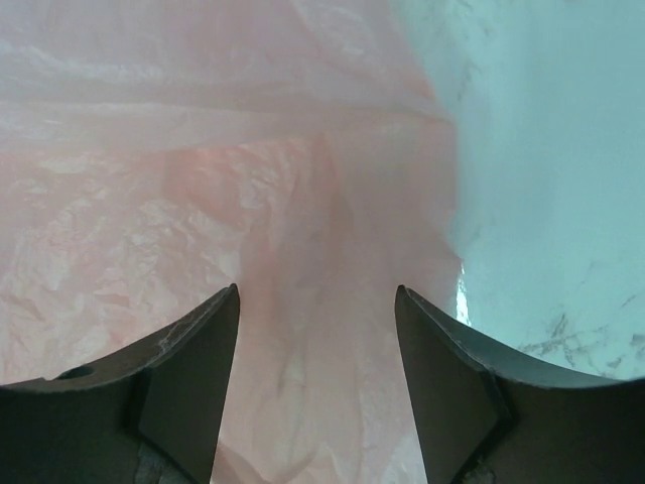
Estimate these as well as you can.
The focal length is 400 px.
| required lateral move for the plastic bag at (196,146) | left |
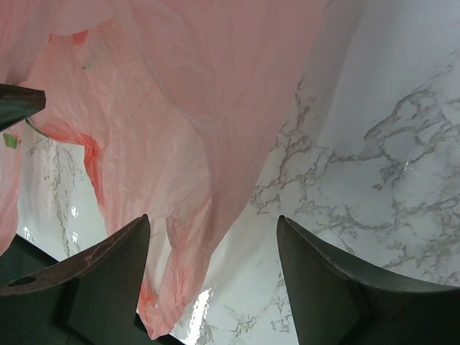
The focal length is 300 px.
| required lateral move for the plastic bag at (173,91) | left |
